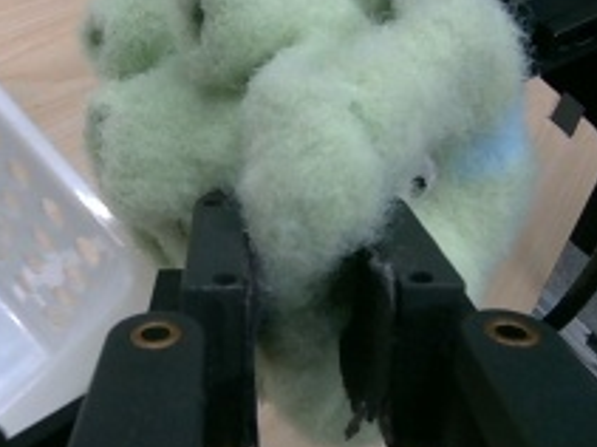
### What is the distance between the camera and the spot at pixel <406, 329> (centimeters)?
7.3

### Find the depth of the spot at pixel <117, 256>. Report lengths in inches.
6.0

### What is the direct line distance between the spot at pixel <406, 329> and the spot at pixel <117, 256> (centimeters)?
9.8

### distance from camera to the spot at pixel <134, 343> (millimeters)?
65

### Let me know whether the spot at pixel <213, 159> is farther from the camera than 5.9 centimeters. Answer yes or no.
yes

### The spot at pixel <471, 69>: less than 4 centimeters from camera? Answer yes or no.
no

